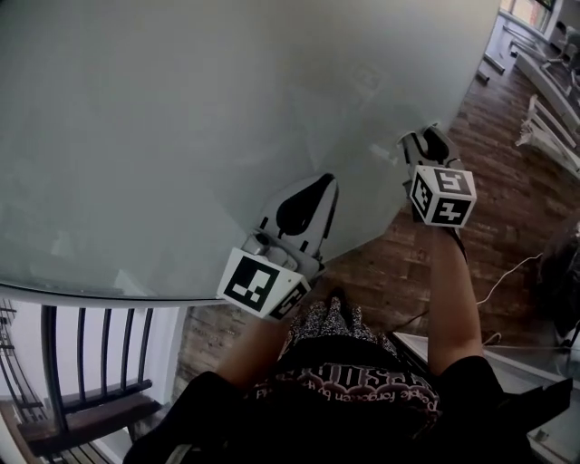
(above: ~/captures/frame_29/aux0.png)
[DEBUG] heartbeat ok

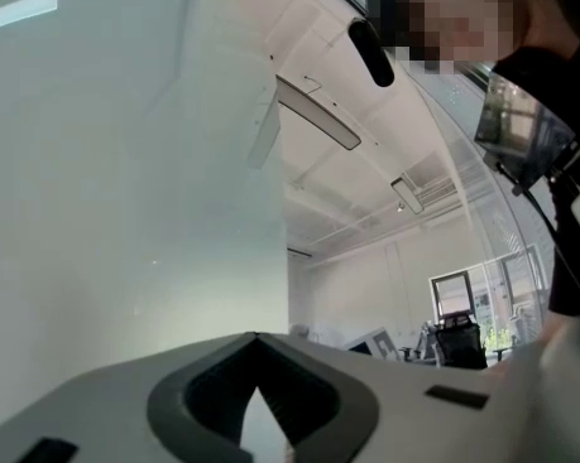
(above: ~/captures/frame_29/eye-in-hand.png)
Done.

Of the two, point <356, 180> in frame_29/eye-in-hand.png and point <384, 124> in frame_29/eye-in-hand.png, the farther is point <356, 180> in frame_29/eye-in-hand.png.
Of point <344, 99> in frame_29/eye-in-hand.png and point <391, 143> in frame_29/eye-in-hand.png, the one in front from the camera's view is point <344, 99> in frame_29/eye-in-hand.png.
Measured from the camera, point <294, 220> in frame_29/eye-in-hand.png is 459cm away.
